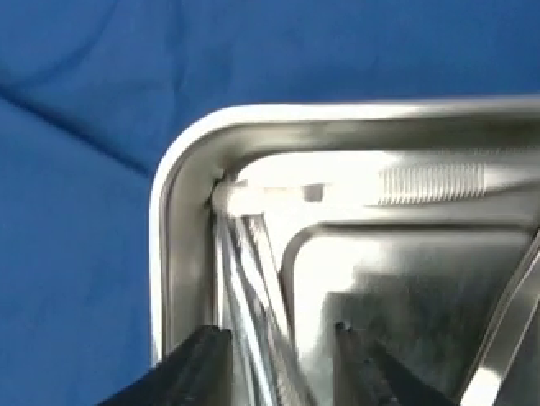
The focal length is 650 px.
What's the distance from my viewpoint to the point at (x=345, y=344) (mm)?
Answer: 126 mm
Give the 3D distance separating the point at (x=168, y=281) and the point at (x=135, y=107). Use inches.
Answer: 3.1 in
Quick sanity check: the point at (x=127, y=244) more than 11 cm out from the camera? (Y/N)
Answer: Y
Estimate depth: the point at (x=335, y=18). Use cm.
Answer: 22.6 cm
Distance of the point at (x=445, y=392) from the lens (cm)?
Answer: 19.7 cm
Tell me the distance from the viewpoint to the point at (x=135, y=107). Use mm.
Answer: 241 mm
